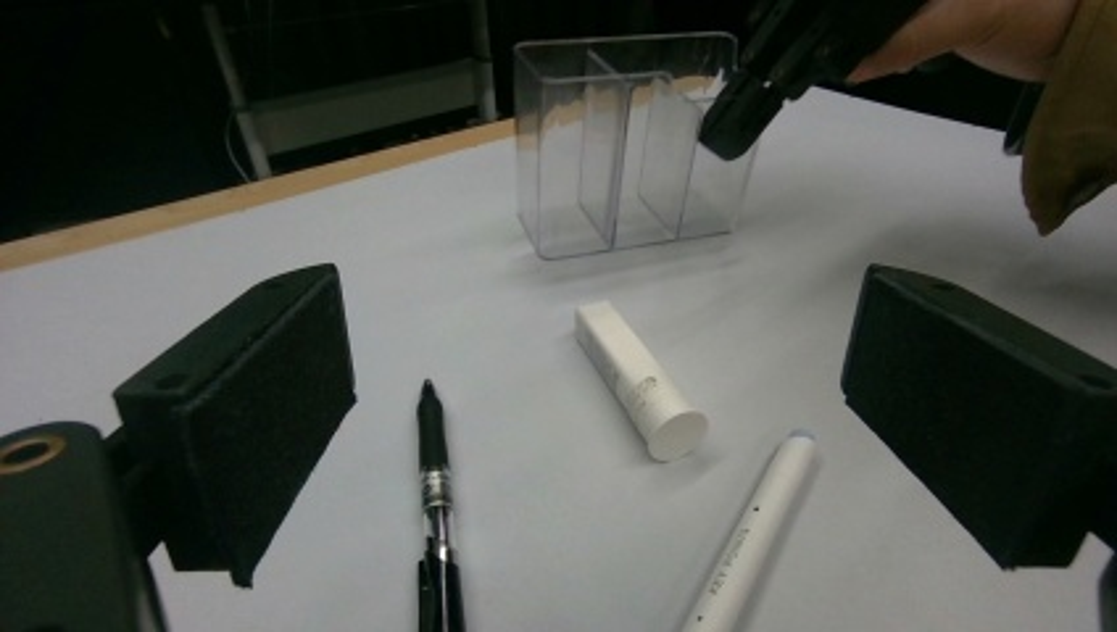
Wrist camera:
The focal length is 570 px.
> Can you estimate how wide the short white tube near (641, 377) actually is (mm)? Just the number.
23
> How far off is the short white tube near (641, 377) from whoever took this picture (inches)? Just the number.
9.6
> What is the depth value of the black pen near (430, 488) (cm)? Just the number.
21.7
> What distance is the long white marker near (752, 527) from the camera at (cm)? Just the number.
19.8
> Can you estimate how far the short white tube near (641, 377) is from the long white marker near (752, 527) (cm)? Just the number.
7.3
